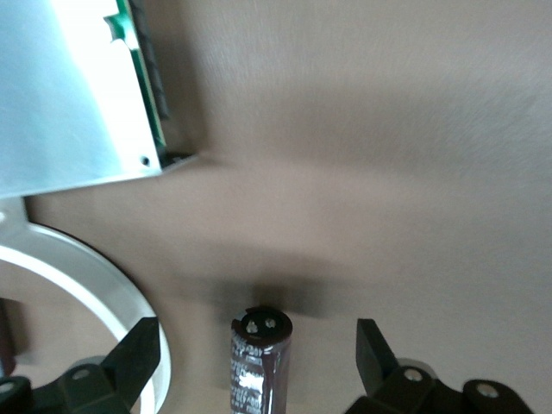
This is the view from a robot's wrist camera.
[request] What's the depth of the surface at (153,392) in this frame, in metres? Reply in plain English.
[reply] Measured from the camera, the surface at (153,392) is 0.176 m away.
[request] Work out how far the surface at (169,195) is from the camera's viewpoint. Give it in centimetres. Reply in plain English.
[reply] From the viewpoint of this photo, the surface at (169,195) is 16.3 cm away.
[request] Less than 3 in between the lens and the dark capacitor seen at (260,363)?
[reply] No
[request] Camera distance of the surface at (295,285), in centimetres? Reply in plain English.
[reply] In this image, the depth of the surface at (295,285) is roughly 17.1 cm.
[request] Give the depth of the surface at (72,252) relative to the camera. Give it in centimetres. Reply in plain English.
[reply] The z-distance from the camera to the surface at (72,252) is 16.9 cm.
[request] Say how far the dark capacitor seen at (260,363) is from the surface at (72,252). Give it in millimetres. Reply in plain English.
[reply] A straight line from the dark capacitor seen at (260,363) to the surface at (72,252) would be 110 mm long.
